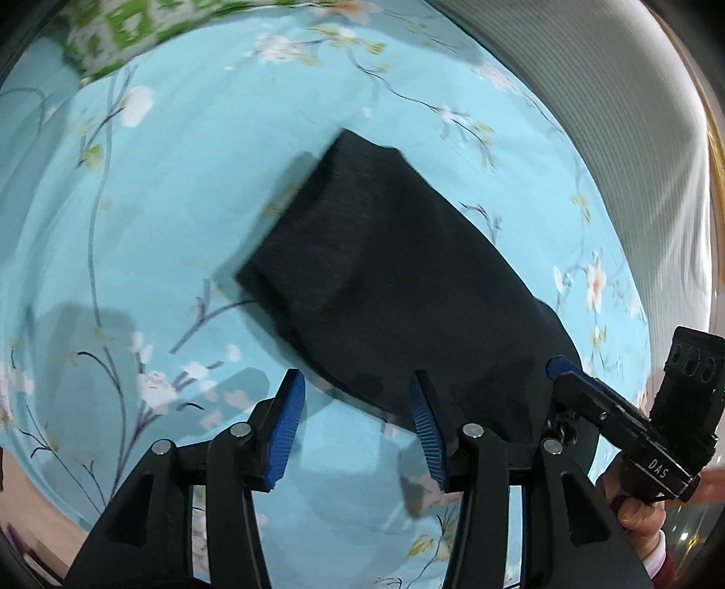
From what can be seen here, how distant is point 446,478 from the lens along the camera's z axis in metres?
0.063

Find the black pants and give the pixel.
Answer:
[399, 280]

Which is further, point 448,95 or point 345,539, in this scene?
point 448,95

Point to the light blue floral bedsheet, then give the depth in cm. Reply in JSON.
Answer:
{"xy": [158, 203], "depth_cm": 12.9}

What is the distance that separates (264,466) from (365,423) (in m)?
0.115

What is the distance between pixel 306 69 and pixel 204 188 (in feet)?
0.478

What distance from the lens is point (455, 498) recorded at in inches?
7.67

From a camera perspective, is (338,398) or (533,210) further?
(533,210)

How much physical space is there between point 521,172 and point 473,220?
0.138 m

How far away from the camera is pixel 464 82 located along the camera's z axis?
0.254 meters

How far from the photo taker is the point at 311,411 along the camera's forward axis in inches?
6.18

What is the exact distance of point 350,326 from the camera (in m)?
0.155

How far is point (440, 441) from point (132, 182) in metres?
0.207

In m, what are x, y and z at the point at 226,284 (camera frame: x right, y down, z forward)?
(-0.075, -0.011, 0.146)

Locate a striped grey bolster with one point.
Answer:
(611,113)

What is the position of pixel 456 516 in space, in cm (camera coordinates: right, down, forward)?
(9.3, 20.1, 19.4)

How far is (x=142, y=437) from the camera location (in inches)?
4.35

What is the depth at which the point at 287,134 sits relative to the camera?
168 millimetres

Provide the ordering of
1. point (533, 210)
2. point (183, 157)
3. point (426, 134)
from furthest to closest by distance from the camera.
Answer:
1. point (533, 210)
2. point (426, 134)
3. point (183, 157)

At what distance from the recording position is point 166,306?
0.129 meters
